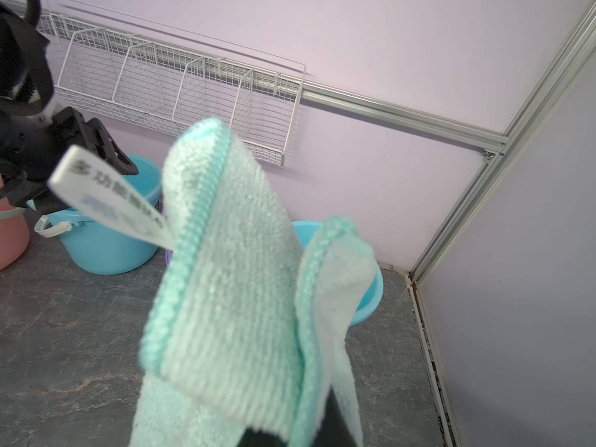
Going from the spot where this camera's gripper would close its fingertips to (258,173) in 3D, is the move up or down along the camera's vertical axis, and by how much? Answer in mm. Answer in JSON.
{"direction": "up", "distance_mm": 63}

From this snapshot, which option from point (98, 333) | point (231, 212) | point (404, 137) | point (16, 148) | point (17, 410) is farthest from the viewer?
point (404, 137)

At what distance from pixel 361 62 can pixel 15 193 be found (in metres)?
0.566

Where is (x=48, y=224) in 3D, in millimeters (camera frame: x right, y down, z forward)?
(-388, 1, 380)

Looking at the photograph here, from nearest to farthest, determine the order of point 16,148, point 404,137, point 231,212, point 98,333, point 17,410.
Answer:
1. point 231,212
2. point 16,148
3. point 17,410
4. point 98,333
5. point 404,137

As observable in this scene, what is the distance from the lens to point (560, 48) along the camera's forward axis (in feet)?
1.504

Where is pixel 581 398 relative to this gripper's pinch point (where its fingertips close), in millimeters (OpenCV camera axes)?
(379, 171, 257)

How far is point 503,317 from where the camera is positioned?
48.0cm

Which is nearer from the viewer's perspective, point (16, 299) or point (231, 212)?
point (231, 212)

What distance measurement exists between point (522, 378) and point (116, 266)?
75.9 centimetres

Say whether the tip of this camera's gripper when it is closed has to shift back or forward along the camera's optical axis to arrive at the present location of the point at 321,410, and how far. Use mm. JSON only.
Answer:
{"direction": "back", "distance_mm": 37}

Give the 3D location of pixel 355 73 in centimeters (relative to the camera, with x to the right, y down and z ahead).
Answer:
(12.1, -29.7, 53.0)

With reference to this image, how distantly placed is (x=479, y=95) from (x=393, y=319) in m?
0.504

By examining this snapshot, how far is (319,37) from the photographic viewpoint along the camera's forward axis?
0.499m

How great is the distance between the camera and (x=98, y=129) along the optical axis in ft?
0.908

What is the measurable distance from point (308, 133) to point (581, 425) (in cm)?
62.8

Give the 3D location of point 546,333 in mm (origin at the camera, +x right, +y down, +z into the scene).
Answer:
(390, 161, 408)

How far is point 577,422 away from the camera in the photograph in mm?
352

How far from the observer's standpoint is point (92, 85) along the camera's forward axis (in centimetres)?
58.1

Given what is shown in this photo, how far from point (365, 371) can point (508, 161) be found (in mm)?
510

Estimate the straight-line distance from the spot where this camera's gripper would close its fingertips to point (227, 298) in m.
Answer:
0.055

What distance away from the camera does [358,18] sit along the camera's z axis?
477mm

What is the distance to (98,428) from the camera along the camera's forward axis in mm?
362

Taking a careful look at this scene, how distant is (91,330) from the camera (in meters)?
0.453

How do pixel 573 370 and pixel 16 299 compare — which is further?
pixel 16 299

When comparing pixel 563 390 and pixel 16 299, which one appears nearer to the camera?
pixel 563 390

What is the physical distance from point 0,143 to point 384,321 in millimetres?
687
